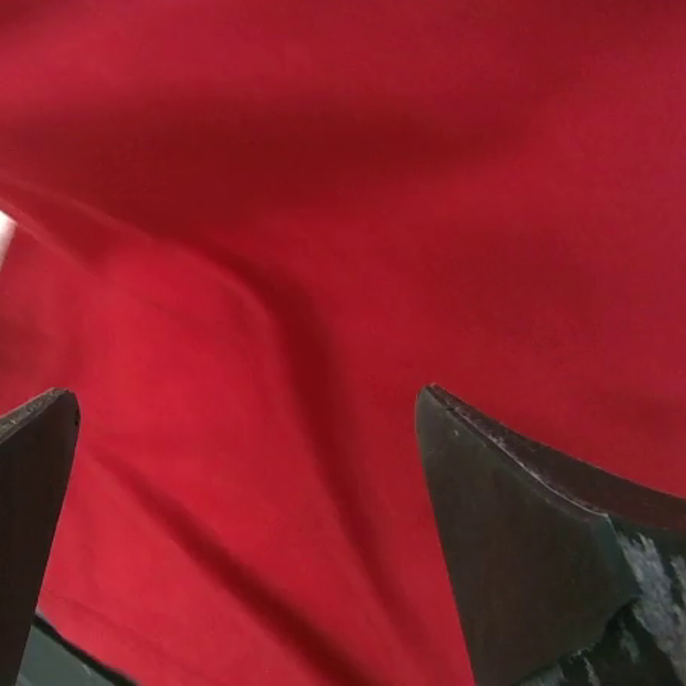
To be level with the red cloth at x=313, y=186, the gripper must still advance 11.5cm.
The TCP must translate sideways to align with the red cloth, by 2.5cm to the right.
